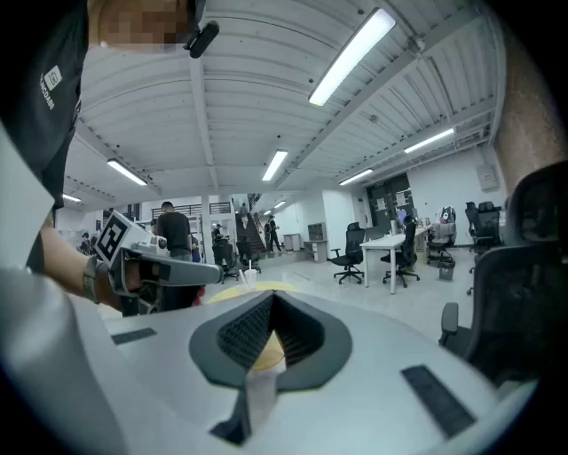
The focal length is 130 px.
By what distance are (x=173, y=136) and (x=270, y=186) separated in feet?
10.327

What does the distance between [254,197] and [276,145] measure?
291.4 centimetres

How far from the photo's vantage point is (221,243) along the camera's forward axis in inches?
121.70

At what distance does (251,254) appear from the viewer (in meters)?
3.658

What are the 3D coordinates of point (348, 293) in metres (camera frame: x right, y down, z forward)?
(1.106, 1.024, 1.820)

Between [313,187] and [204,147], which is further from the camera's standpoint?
[313,187]

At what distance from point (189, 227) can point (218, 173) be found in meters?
2.053

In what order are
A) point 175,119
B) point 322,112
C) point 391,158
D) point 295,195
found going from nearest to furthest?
point 175,119
point 322,112
point 391,158
point 295,195

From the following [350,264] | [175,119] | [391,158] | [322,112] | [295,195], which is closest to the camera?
[175,119]

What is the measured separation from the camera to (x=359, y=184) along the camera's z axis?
4.818 metres

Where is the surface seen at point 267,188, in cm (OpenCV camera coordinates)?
(-31.7, -129.5, 436.1)

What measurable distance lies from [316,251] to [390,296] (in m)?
2.671

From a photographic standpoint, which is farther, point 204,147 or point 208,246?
point 208,246

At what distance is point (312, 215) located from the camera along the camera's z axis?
4655 millimetres

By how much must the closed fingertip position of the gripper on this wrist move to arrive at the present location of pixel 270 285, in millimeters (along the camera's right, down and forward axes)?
(-43, 370, 829)

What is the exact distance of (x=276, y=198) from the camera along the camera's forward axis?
5070 millimetres

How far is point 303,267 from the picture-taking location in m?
3.769

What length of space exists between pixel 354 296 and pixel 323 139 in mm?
2614

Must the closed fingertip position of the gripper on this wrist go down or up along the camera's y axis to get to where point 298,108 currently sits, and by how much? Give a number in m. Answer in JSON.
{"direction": "up", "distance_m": 1.771}

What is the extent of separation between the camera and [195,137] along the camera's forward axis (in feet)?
5.844

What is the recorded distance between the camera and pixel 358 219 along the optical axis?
4584 millimetres

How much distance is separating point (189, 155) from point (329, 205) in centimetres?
402.9

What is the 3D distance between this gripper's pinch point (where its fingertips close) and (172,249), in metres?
1.896

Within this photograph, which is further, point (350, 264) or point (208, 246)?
point (208, 246)

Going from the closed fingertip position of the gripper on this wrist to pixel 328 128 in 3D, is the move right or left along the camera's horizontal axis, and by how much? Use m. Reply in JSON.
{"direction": "right", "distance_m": 0.867}

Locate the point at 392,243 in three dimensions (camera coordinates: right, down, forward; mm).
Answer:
(1680, 223, 1592)

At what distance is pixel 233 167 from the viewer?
302.9cm
